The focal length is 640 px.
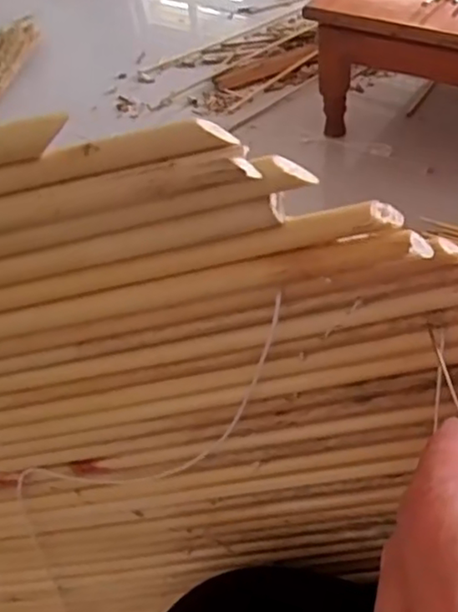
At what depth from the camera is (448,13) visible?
0.964 m

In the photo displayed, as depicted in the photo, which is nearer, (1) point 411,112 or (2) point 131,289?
(2) point 131,289

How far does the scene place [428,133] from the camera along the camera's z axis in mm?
1212

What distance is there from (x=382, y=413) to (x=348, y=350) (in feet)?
0.095

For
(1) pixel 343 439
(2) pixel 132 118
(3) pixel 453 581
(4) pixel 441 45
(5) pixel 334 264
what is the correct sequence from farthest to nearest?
(2) pixel 132 118 → (4) pixel 441 45 → (1) pixel 343 439 → (5) pixel 334 264 → (3) pixel 453 581

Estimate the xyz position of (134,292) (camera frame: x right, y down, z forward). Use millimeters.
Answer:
(-27, -3, 186)

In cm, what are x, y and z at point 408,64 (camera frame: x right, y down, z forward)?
(28.6, -38.1, 101.4)

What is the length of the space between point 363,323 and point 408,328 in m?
0.013

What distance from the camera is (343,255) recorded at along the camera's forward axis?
165mm

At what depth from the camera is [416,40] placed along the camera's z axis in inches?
38.45

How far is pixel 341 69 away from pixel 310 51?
1.108ft

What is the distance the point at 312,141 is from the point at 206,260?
3.560ft

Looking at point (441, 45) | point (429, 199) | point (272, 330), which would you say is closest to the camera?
point (272, 330)

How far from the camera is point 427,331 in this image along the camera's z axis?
18.4cm

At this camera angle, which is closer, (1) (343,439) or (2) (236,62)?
(1) (343,439)

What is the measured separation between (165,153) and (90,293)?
5.1 centimetres

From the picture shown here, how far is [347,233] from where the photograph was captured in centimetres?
16.5

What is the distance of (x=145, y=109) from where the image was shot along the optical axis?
1.342 meters

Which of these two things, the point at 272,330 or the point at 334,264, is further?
the point at 272,330

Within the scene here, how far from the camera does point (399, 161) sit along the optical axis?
1.130m

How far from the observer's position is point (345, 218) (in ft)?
0.542

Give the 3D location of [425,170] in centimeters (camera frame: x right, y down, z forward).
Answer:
(35.0, -23.9, 111.6)
